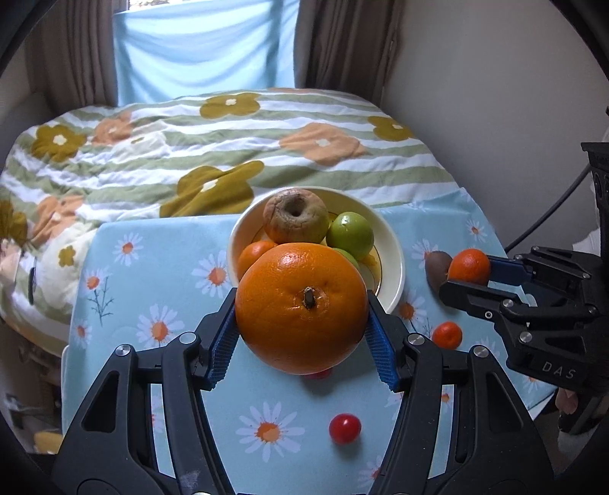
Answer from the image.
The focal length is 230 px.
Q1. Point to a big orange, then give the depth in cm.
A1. 301,307, 7.8 centimeters

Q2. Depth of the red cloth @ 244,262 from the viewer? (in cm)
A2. not in frame

